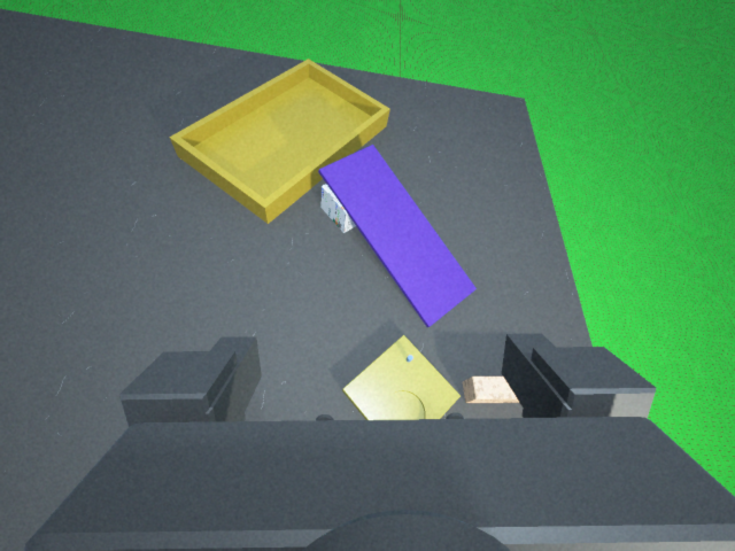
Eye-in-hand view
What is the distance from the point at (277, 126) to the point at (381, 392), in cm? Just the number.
34.4

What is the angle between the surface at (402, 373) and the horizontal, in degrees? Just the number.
0

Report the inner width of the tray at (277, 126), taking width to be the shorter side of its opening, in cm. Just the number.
12.6

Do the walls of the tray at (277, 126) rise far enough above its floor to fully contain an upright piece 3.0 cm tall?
no

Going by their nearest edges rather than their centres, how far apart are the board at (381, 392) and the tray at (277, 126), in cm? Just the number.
18.6

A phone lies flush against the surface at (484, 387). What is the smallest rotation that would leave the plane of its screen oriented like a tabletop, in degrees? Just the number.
0

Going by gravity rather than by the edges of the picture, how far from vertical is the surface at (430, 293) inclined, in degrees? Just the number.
76

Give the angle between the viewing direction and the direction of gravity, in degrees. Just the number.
29

